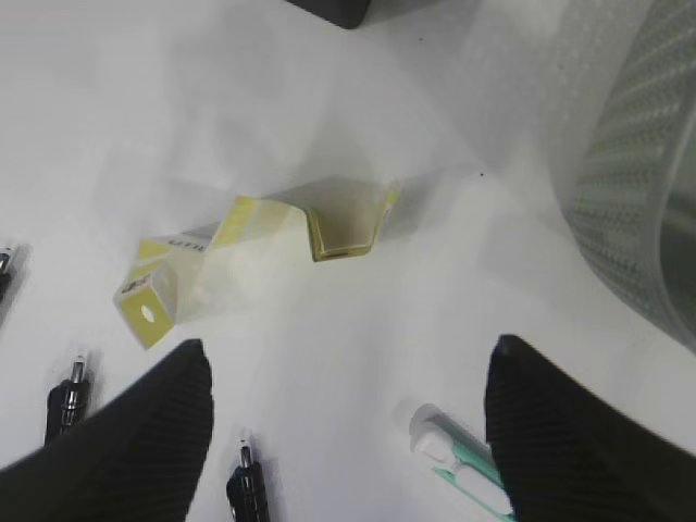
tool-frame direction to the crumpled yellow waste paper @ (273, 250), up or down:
down
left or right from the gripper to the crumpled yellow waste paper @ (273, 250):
left
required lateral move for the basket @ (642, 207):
right
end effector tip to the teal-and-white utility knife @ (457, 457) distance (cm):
12.2
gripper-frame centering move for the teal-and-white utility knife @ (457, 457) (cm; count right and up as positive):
[4.6, -9.6]
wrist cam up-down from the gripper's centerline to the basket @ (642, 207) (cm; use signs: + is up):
2.4
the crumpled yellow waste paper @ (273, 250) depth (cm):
22.4
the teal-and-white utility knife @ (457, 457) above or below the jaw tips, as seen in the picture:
below
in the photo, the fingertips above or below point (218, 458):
above
